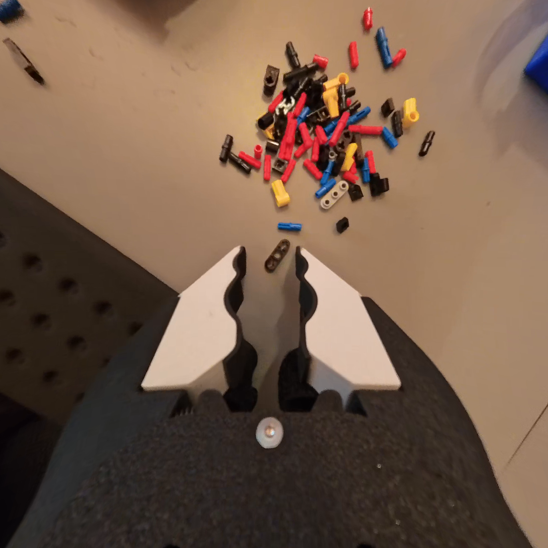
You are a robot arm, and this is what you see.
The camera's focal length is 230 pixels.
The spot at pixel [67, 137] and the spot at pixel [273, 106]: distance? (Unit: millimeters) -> 130
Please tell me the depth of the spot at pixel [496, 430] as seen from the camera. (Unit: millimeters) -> 176
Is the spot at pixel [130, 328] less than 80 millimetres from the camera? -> No.
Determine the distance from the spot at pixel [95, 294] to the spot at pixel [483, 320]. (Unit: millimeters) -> 262
